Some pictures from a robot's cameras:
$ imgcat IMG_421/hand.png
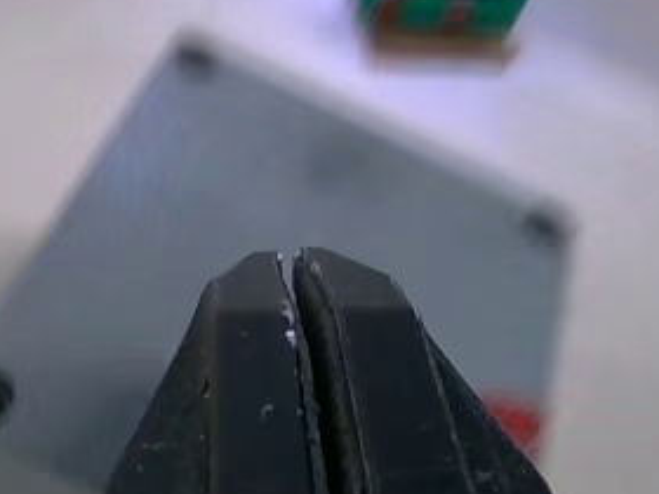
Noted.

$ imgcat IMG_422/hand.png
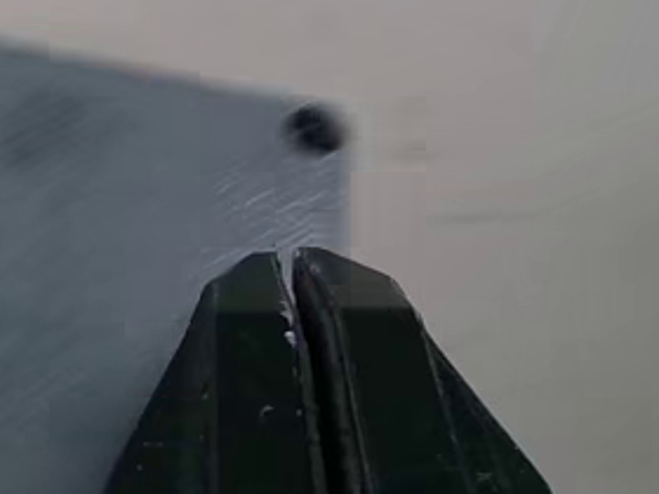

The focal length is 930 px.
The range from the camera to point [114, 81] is 113 mm.
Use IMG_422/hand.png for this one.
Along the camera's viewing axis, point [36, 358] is 97 mm out.
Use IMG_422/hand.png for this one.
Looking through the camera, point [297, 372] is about 72 mm away.
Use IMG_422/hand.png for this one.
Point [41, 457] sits 93 mm from the camera.
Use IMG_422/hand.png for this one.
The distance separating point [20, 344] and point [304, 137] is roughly 44 mm.
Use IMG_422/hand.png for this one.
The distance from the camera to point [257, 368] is 72 mm.
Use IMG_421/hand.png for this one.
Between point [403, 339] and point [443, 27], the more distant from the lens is point [443, 27].
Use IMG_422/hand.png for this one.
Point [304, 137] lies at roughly 117 mm from the camera.
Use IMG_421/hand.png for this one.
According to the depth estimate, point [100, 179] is 135 mm from the camera.
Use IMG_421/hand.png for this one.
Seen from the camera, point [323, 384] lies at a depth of 72 mm.
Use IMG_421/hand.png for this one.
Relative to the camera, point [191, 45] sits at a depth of 158 mm.
